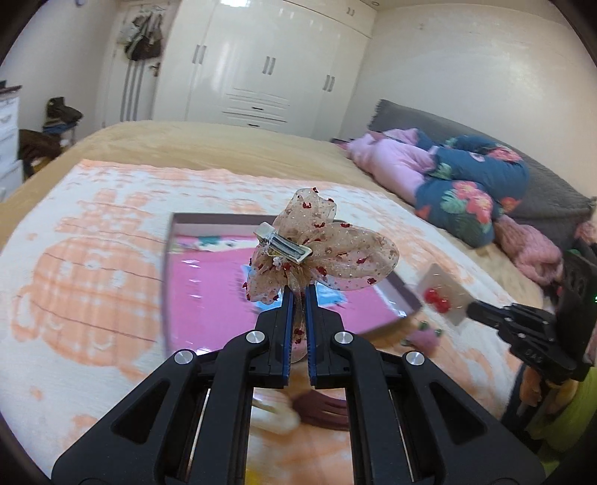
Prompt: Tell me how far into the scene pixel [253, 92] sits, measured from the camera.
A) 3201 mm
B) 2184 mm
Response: B) 2184 mm

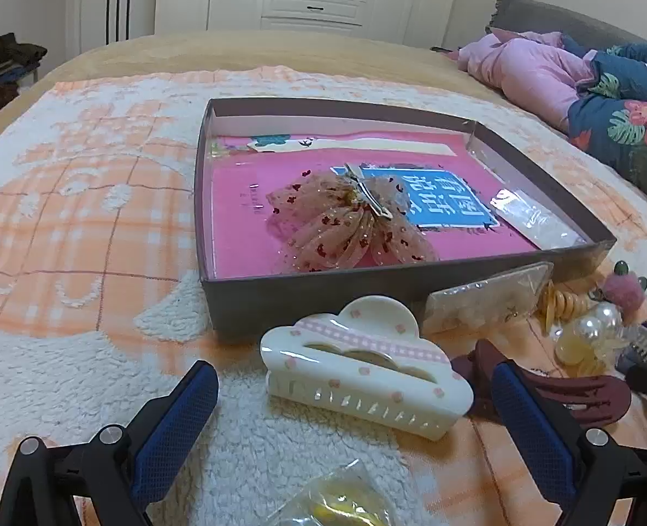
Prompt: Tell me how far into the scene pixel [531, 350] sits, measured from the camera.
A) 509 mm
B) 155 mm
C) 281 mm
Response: B) 155 mm

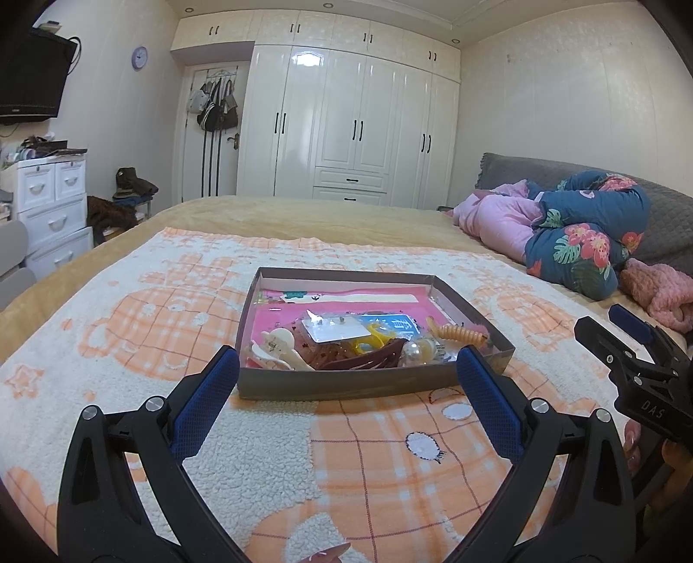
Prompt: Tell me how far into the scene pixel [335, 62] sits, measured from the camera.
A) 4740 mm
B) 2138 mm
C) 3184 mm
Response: B) 2138 mm

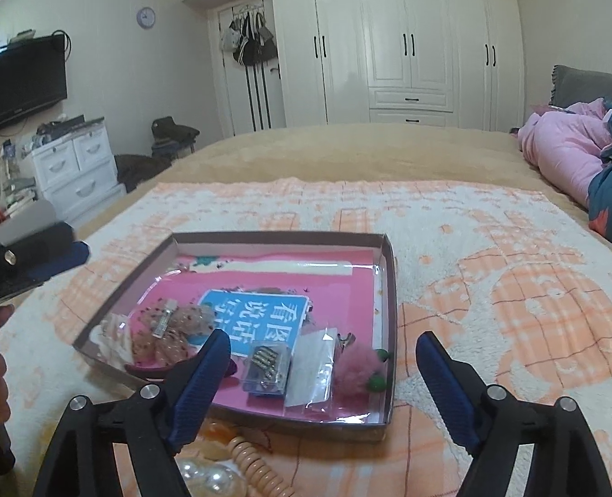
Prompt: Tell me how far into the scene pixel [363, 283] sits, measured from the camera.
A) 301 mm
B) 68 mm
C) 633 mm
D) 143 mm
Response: A) 301 mm

